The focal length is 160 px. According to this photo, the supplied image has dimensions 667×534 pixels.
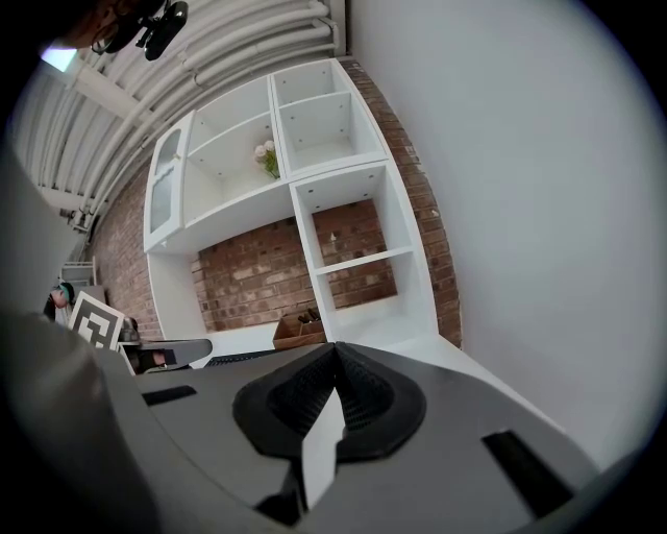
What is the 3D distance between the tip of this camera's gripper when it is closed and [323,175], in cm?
41.0

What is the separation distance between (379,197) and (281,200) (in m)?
0.331

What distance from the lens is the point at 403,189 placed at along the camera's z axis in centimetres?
37.7

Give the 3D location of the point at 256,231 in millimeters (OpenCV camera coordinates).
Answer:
(-385, -173, 720)

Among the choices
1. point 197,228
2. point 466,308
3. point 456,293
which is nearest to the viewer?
point 197,228

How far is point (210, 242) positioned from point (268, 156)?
1.538 feet

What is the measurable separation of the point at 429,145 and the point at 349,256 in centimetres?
63.6

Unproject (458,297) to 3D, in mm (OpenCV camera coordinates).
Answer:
(617, 159, 667)

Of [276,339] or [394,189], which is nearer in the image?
[394,189]

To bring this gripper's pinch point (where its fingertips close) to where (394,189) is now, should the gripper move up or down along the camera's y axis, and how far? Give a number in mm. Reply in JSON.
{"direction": "up", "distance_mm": 258}

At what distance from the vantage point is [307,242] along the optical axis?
1.290ft

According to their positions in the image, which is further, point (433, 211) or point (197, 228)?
point (433, 211)

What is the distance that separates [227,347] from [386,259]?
882 millimetres

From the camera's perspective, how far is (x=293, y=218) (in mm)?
709

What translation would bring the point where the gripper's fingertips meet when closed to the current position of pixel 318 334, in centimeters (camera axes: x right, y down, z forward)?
(-4.4, 15.4, 34.7)

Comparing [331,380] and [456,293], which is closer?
[331,380]

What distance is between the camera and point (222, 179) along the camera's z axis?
2.114ft

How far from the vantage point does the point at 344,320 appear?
0.622 metres

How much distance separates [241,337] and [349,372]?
0.772 metres

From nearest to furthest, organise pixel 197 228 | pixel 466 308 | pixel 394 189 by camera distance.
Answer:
pixel 394 189, pixel 197 228, pixel 466 308

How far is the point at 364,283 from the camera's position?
0.693 meters

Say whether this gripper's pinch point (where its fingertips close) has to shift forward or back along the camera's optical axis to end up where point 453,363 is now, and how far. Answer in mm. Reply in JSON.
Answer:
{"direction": "forward", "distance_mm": 143}

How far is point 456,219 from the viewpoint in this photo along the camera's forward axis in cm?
56.0

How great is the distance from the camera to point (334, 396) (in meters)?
0.263

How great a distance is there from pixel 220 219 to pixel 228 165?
1.111 feet

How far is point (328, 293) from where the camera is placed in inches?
21.23

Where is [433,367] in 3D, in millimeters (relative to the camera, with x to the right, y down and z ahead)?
(50, 52, 65)
